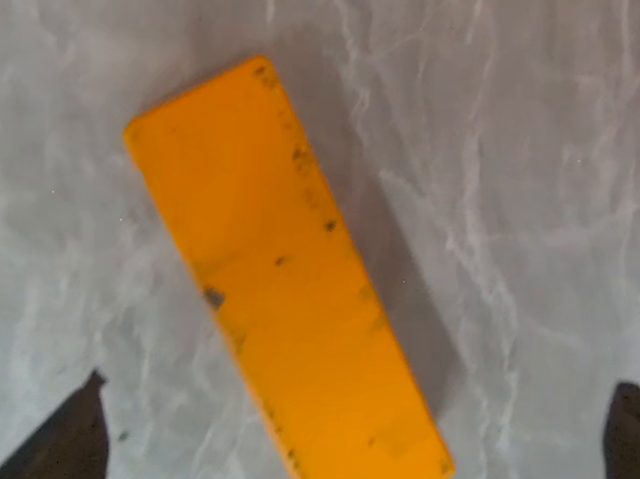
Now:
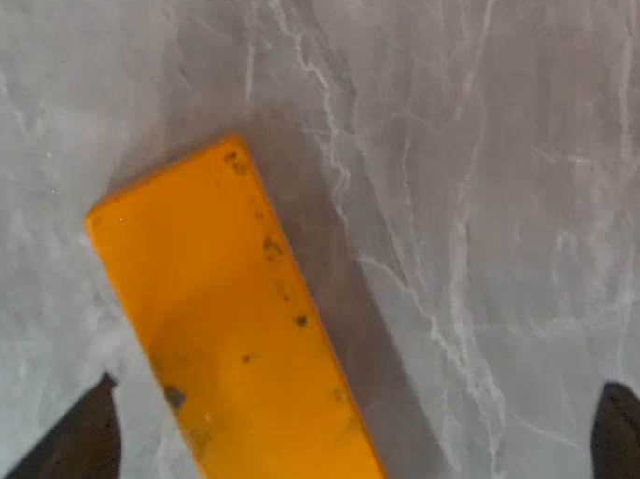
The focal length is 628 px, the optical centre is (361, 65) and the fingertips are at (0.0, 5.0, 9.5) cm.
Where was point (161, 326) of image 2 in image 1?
[198, 233]
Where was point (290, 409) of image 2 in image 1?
[320, 308]
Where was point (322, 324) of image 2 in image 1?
[348, 230]
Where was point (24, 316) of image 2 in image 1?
[63, 232]
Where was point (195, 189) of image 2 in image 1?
[228, 101]
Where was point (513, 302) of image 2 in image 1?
[523, 214]
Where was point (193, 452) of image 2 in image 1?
[232, 349]
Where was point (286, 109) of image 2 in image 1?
[306, 32]
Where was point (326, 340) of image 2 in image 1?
[352, 245]
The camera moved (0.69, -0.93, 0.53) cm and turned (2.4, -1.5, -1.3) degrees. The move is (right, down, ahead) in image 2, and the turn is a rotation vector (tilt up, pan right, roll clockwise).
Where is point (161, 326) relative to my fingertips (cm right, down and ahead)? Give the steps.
In image 1: (198, 233)
Lens distortion: small
Corrected for the turn = (198, 233) rotated by (-2.4, 1.5, 1.3) degrees = (210, 257)
Disparity in y = 257 - 326 = -69 px
Pixels from centre = 257 - 65 = 192 px
Depth = (focal length × move down - pixels from centre × move ahead) / disparity = (628 × (-0.93) - 192 × 0.53) / (-69) = (-584.04 - 101.76) / (-69) = -685.8 / (-69) = 9.9 cm
Right of the camera ≈ -3.2 cm
Down from the camera ≈ 3.9 cm
Offset = (right, down, depth) - fingertips = (-3.2, 3.9, 9.9) - (0.0, 5.0, 9.5) = (-3.2, -1.1, 0.4) cm
Would closing now pinch that exact spot? maybe
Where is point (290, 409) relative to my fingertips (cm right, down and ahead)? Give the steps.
In image 1: (320, 308)
Lens distortion: small
Corrected for the turn = (320, 308) rotated by (-2.4, 1.5, 1.3) degrees = (330, 338)
Disparity in y = 338 - 409 = -71 px
Pixels from centre = 338 - 65 = 273 px
Depth = (focal length × move down - pixels from centre × move ahead) / disparity = (628 × (-0.93) - 273 × 0.53) / (-71) = (-584.04 - 144.69) / (-71) = -728.73 / (-71) = 10.3 cm
Right of the camera ≈ -1.2 cm
Down from the camera ≈ 5.3 cm
Offset = (right, down, depth) - fingertips = (-1.2, 5.3, 10.3) - (0.0, 5.0, 9.5) = (-1.2, 0.3, 0.8) cm
Would closing now pinch that exact spot? maybe
